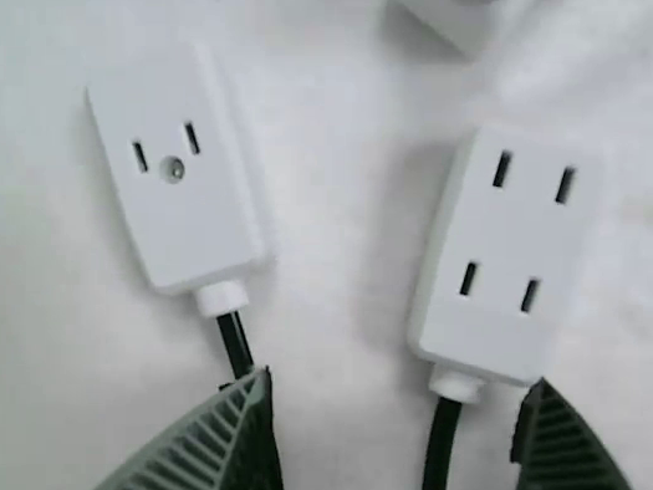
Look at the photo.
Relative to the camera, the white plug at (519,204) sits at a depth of 11.6 centimetres.
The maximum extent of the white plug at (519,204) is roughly 5.7 centimetres.
